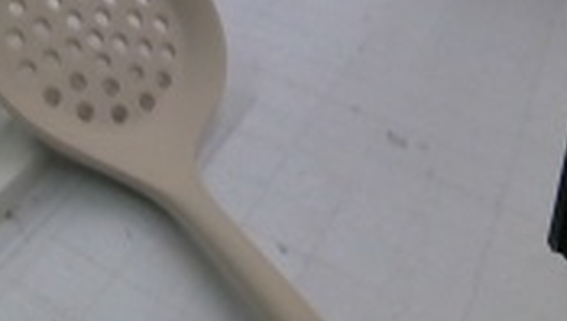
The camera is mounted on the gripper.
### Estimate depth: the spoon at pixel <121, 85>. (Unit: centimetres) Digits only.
25.6

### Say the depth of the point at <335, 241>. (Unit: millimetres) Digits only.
243

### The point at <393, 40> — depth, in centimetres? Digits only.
33.4

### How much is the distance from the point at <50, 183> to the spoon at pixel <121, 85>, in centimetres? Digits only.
4.6

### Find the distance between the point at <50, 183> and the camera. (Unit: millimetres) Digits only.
235

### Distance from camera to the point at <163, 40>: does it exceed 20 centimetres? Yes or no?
Yes.

